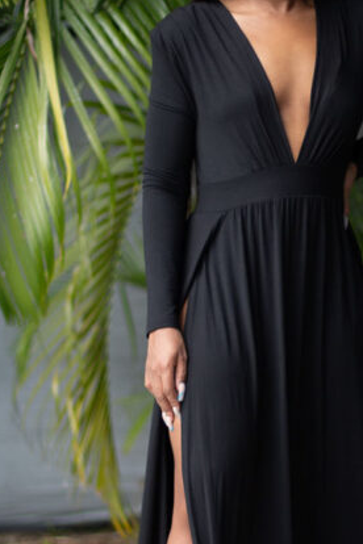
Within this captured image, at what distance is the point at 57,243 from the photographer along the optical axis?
156 inches

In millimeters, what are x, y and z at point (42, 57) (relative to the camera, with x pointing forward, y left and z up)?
(2899, 307, 478)

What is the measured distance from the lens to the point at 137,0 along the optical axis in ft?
10.0

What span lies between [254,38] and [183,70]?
6.1 inches

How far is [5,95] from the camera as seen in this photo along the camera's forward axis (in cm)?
297

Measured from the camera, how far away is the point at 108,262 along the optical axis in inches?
142

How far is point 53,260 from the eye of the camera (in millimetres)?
2910

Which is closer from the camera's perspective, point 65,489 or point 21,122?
point 21,122

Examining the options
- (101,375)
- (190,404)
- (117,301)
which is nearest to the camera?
(190,404)

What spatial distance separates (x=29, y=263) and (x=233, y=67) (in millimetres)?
727

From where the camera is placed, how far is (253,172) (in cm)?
255

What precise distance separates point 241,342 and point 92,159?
1437 mm

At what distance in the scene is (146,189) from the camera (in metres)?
2.61

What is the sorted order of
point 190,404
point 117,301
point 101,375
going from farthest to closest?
point 117,301 > point 101,375 > point 190,404

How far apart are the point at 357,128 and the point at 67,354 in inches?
49.5

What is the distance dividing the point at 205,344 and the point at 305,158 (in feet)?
1.38

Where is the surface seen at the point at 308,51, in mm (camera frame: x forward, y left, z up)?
(2576, -255, 442)

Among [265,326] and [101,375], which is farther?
[101,375]

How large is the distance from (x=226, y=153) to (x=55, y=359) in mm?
1266

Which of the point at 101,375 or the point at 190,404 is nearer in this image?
the point at 190,404

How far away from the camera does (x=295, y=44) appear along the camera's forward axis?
8.43 feet

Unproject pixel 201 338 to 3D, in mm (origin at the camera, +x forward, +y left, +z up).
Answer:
(2559, -41, -132)

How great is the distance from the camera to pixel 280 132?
253 cm
